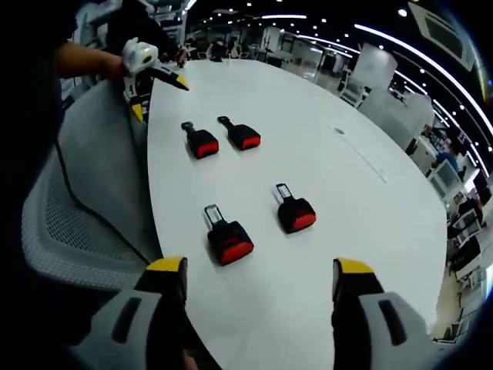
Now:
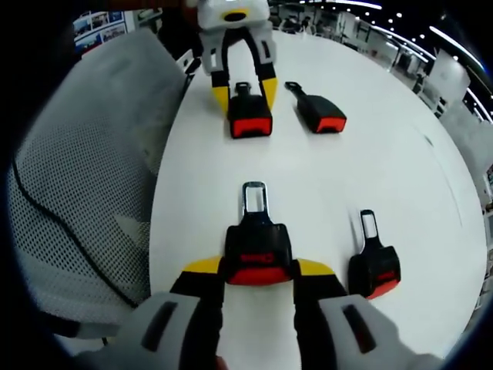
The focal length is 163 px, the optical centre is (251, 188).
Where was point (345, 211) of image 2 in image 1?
[268, 188]
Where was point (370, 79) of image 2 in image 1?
[287, 95]
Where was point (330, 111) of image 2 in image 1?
[249, 134]
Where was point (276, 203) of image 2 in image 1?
[226, 192]
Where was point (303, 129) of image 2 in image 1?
[234, 148]
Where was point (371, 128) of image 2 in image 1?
[283, 136]
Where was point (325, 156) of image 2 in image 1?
[250, 162]
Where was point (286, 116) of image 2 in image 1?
[222, 141]
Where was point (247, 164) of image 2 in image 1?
[205, 175]
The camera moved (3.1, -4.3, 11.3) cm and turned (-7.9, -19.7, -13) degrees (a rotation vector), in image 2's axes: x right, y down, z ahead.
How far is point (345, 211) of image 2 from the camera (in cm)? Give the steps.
Match in image 1: (268, 188)
Lens distortion: too large to triangulate
Estimated depth: about 14.4 cm
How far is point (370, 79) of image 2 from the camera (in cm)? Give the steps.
Match in image 1: (287, 95)
Lens distortion: too large to triangulate
Estimated depth: about 37.5 cm
